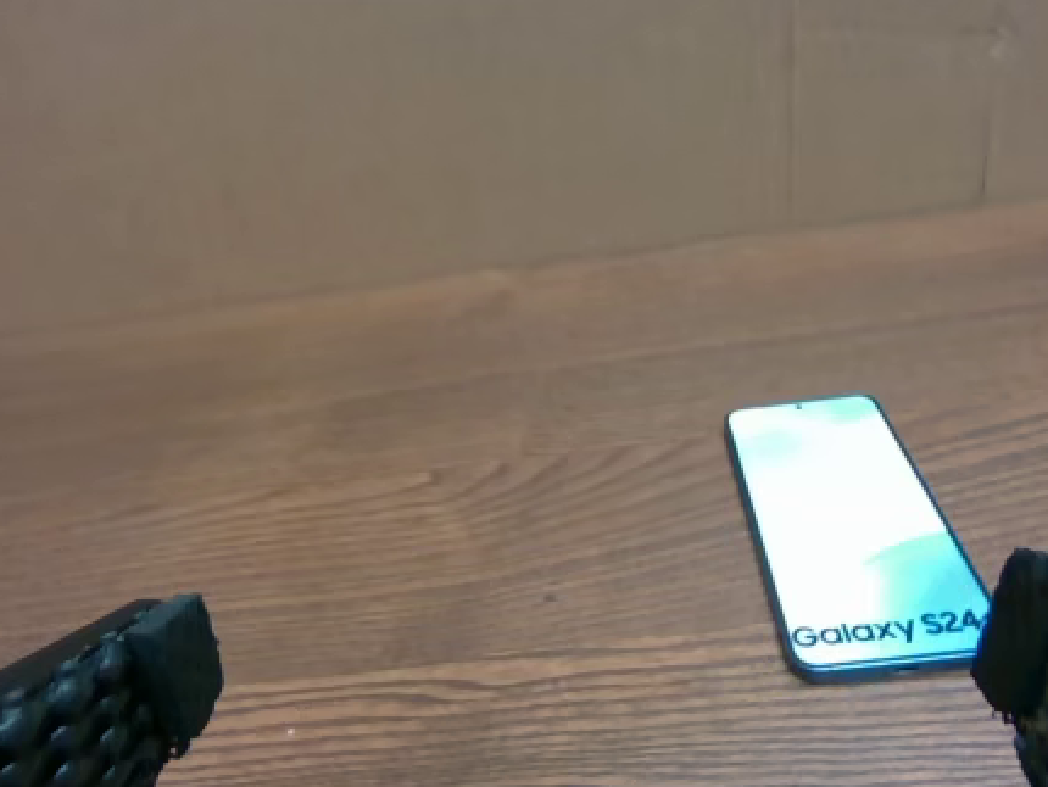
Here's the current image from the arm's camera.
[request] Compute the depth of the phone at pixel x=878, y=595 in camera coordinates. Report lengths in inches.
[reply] Roughly 11.3 in from the viewpoint.
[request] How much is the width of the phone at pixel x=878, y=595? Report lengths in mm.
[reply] 76 mm
